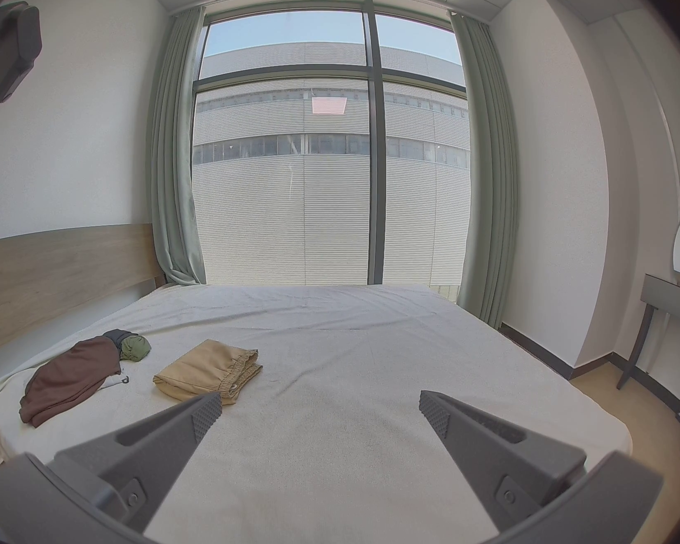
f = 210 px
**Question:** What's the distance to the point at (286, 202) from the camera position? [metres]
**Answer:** 1.501m or so.

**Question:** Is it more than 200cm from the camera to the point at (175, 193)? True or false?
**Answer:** false

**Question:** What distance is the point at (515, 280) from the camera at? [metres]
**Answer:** Depth: 1.440m.

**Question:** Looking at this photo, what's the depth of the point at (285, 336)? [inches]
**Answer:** I'd estimate 29.2in.

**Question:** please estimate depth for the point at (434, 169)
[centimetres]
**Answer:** Close to 148.1cm.

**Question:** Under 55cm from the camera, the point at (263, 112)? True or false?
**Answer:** false

